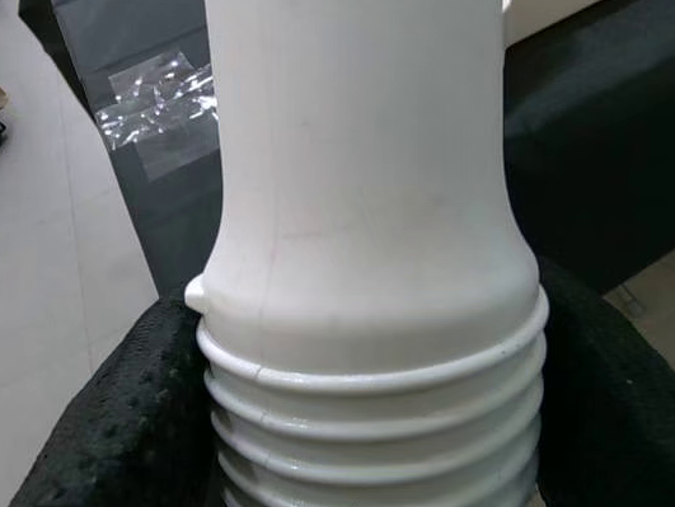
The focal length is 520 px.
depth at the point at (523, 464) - 6.7 cm
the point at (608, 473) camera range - 6.2 cm
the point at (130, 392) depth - 6.2 cm
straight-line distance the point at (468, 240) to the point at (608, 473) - 3.2 cm
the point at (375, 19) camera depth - 5.6 cm
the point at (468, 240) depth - 6.3 cm
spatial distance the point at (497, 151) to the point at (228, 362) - 4.3 cm
